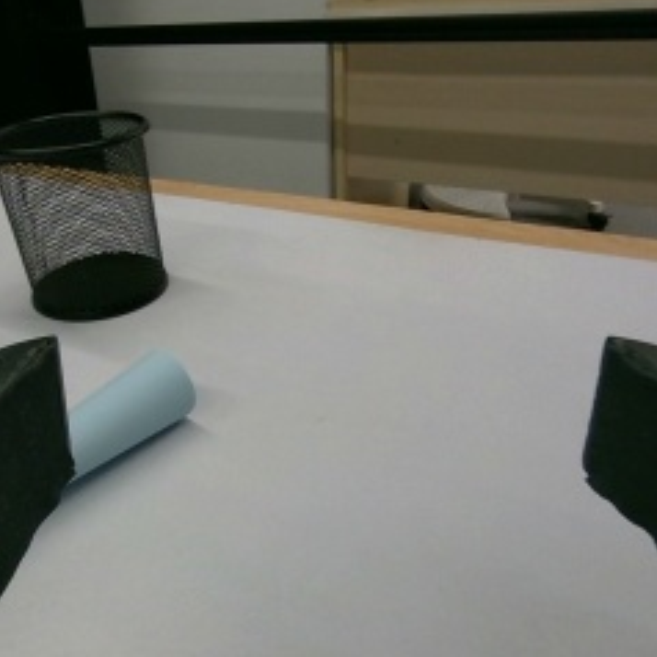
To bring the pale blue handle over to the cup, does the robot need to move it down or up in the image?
Up.
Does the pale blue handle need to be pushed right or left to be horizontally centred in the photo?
Right.
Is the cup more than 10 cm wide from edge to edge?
No.
